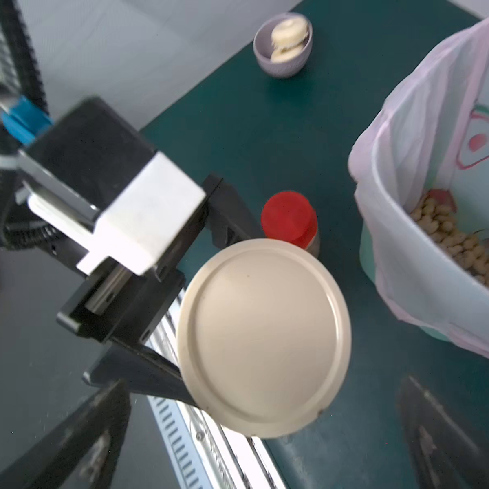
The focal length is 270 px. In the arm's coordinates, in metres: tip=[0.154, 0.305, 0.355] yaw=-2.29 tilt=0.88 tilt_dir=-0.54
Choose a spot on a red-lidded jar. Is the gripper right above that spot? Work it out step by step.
Red-lidded jar: at (289, 219)
Where the gripper would land: (272, 389)
Gap right in the image: about -0.009 m, ignoring height (the point only appears right of the landing spot because of the viewpoint)
Gap up in the image: about 0.164 m
Image right, in the arm's axes = (cos(yaw), sin(yaw)) = (cos(-2.29), sin(-2.29)) = (-0.659, -0.752)
Image up, in the arm's axes = (-sin(yaw), cos(yaw)) = (0.752, -0.659)
Move = gap right * image right + gap up * image up = -0.009 * (-0.659, -0.752) + 0.164 * (0.752, -0.659) = (0.129, -0.101) m
Goal = tip + move = (0.154, 0.305) + (0.129, -0.101) = (0.283, 0.204) m
Distance to move = sqrt(0.129^2 + (-0.101)^2) = 0.164 m
Lined up (within 0.02 m)? 0.164 >= 0.02, so no
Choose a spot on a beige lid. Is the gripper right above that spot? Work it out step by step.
Beige lid: at (263, 335)
Where the gripper would land: (272, 389)
Gap right in the image: about -0.002 m
Gap up in the image: about 0.019 m
Image right, in the arm's axes = (cos(yaw), sin(yaw)) = (cos(-2.29), sin(-2.29)) = (-0.659, -0.752)
Image up, in the arm's axes = (-sin(yaw), cos(yaw)) = (0.752, -0.659)
Move = gap right * image right + gap up * image up = -0.002 * (-0.659, -0.752) + 0.019 * (0.752, -0.659) = (0.016, -0.011) m
Goal = tip + move = (0.154, 0.305) + (0.016, -0.011) = (0.170, 0.294) m
Distance to move = sqrt(0.016^2 + (-0.011)^2) = 0.019 m
Lined up (within 0.02 m)? 0.019 < 0.02, so yes
